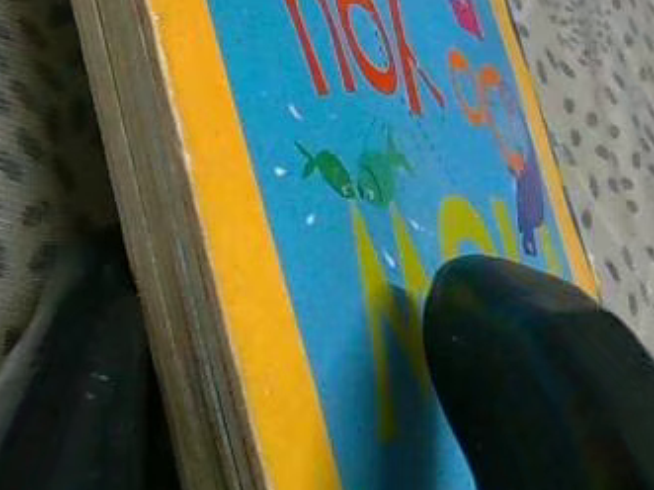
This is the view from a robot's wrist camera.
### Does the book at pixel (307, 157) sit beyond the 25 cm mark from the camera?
no

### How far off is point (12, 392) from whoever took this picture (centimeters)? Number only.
7

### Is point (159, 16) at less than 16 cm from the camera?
yes

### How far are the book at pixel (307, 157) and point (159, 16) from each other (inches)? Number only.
1

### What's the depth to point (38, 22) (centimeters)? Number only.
10

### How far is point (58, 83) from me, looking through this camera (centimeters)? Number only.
10

